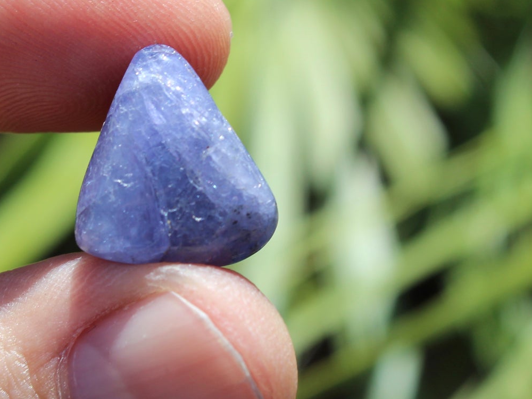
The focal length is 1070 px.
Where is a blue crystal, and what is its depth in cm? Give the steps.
Position in the image: (170, 175)
Edges: (135, 56), (198, 262)
Apparent size = sqrt((198 - 135)**2 + (262 - 56)**2) = 215 px
True size ~ 1.7 cm
Distance = focal length * true size / apparent size = 1070 * 1.7 / 215 = 8.5 cm
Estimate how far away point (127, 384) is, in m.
0.080
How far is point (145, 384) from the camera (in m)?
0.080
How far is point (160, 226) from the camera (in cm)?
8.4
